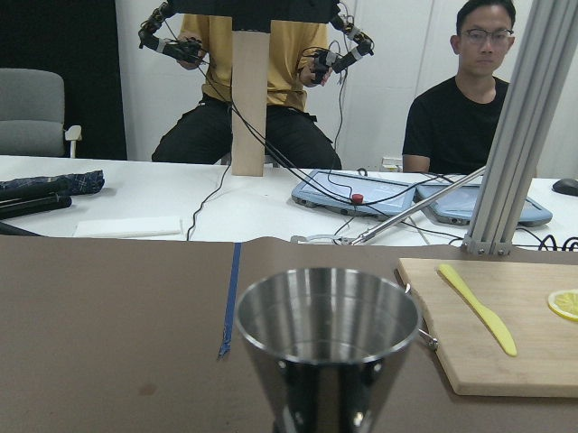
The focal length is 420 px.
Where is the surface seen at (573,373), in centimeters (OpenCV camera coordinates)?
(28.8, 15.7, 42.3)

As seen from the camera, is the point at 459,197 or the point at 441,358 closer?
the point at 441,358

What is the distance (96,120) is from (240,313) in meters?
2.320

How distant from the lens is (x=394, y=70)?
2.418 meters

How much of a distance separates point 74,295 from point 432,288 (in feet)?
1.481

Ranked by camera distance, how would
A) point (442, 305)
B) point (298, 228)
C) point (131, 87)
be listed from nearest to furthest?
point (442, 305) < point (298, 228) < point (131, 87)

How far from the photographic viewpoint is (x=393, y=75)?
7.969 ft

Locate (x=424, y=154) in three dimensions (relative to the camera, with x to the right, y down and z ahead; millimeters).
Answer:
(487, -231, 1511)

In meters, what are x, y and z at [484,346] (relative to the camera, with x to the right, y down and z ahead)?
(0.210, 0.138, 0.452)

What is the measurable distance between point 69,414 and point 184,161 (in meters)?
1.086

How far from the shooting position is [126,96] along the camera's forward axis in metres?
2.321

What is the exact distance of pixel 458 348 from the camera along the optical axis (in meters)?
0.446

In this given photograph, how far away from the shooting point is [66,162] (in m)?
1.247

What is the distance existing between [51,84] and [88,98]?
7.04 inches

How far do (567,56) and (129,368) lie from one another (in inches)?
25.35

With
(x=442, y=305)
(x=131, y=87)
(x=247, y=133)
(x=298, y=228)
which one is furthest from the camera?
(x=131, y=87)

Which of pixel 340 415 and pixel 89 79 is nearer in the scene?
pixel 340 415

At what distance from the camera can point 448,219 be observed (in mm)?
1013

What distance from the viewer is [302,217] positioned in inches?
39.32

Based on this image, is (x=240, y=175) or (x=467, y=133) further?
(x=467, y=133)

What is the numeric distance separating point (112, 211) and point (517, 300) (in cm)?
83.9

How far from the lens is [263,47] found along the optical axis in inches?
43.59

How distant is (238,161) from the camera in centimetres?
122.9
